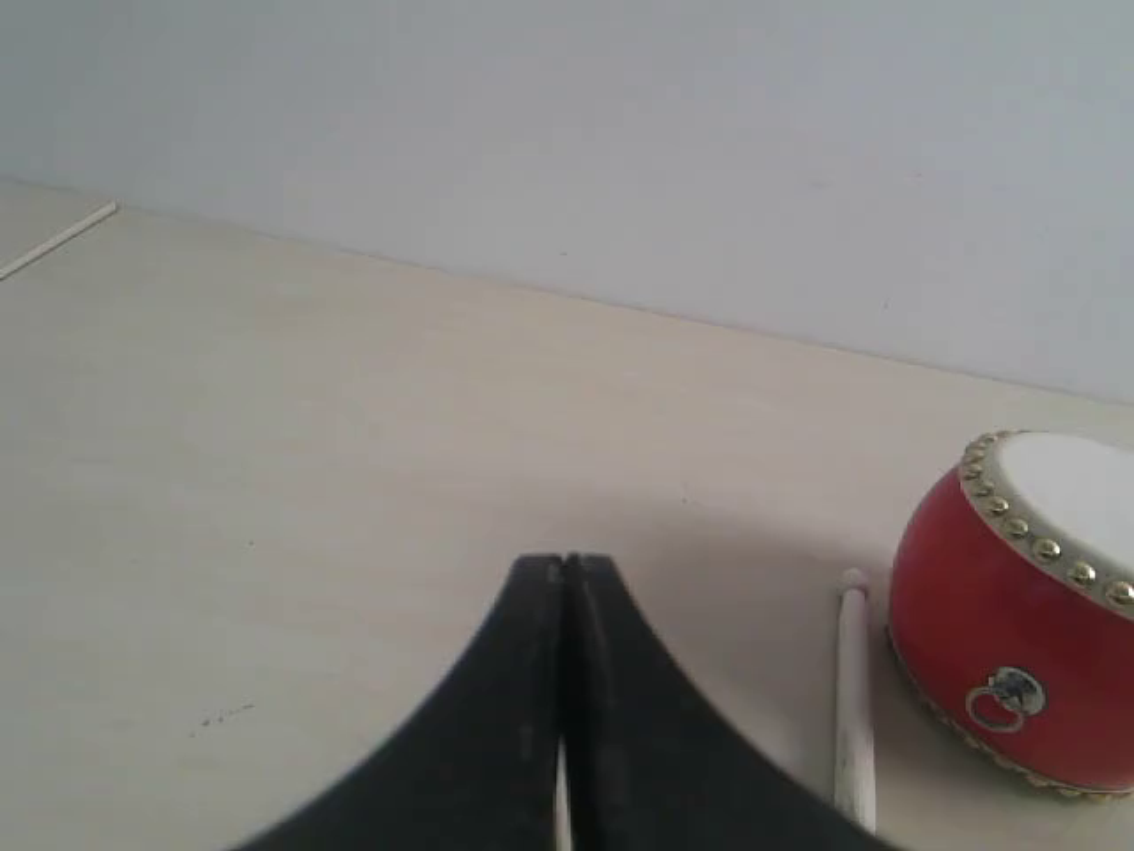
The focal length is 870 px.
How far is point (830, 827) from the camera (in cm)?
6.2
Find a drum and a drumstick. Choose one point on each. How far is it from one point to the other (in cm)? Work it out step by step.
Drum: at (1019, 621), depth ≈ 32.4 cm
Drumstick: at (854, 711), depth ≈ 36.8 cm
Difference across the image ≈ 6.8 cm
Depth difference = 36.8 - 32.4 = 4.4 cm
Total distance = sqrt(difference across the image^2 + depth difference^2) = sqrt(6.8^2 + 4.4^2) = 8.1 cm
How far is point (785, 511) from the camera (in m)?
0.487
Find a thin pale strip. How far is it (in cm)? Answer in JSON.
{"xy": [57, 240], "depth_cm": 61.4}
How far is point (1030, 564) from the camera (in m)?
0.323
